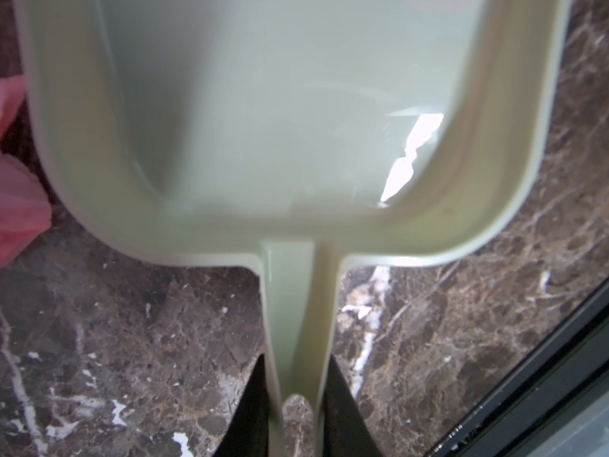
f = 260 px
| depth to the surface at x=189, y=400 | 13.8cm |
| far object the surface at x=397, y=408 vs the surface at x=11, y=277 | the surface at x=397, y=408 |
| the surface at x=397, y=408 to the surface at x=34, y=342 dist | 18.8cm |
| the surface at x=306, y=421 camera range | 6.5cm |
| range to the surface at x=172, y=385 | 13.3cm |
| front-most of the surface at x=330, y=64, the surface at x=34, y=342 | the surface at x=330, y=64 |
